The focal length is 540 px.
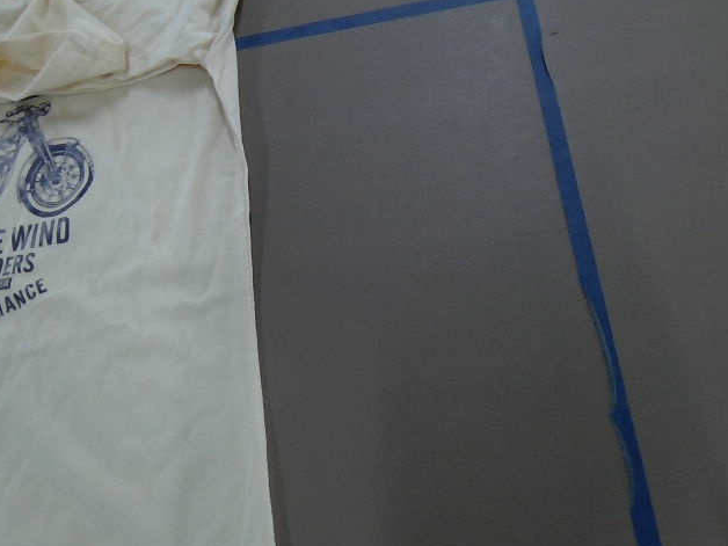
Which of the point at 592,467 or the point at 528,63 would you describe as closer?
the point at 592,467

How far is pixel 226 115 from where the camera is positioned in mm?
329

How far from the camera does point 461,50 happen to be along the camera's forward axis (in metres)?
0.32

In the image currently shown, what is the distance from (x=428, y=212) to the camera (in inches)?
11.63

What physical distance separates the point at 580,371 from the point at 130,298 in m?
0.24

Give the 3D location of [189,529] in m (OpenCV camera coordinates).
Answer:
(-0.085, 0.125, 0.262)

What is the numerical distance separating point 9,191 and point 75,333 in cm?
11.6

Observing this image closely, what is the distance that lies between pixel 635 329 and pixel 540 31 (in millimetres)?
184

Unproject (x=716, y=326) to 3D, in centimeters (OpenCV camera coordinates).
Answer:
(16.8, 2.5, 25.4)

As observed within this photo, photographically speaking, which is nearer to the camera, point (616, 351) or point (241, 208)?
point (616, 351)

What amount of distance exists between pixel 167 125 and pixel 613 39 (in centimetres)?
27.5

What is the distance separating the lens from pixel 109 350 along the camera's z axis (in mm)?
298

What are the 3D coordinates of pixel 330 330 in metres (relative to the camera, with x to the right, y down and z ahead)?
(-0.017, 0.031, 0.284)

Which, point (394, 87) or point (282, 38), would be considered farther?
point (282, 38)

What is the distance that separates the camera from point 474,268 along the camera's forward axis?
11.08 inches

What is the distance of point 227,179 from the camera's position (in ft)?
1.06

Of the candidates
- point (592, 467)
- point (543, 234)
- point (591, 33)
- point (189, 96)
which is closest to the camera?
point (592, 467)

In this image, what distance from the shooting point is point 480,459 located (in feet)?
0.83

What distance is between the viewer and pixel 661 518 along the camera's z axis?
0.23 metres

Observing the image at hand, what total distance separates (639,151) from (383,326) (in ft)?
0.55

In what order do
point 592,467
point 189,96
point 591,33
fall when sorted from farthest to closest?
point 189,96, point 591,33, point 592,467

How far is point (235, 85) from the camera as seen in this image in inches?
13.37

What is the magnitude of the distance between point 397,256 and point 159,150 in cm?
16.8
